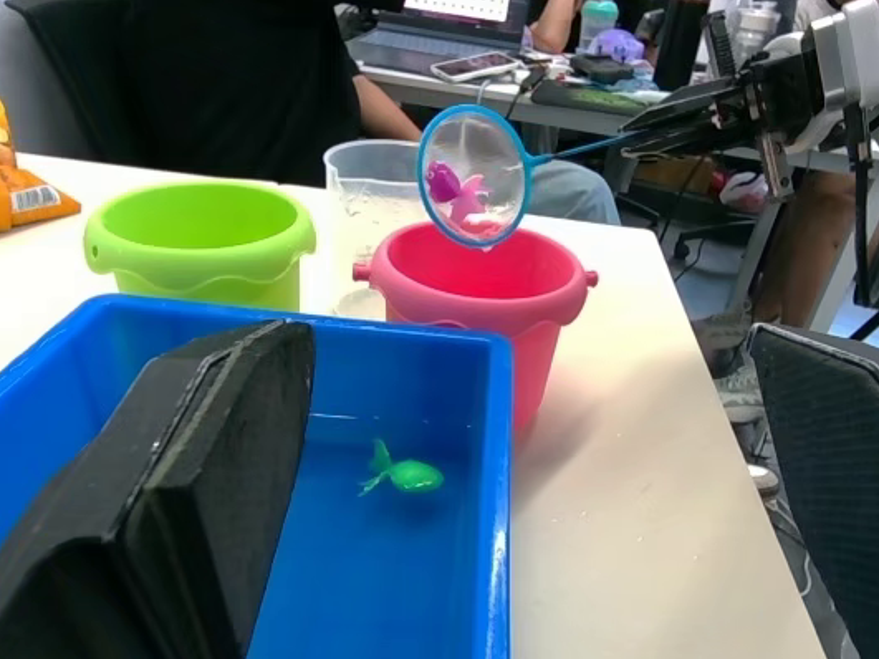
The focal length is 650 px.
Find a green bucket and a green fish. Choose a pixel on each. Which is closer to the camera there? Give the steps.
Green bucket: at (239, 260), depth ≈ 32.9 cm
Green fish: at (411, 476), depth ≈ 29.9 cm
Compare the depths: 29.9 < 32.9
Answer: green fish
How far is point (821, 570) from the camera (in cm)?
8.1
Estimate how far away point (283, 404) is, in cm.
8.2
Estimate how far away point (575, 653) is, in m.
0.26
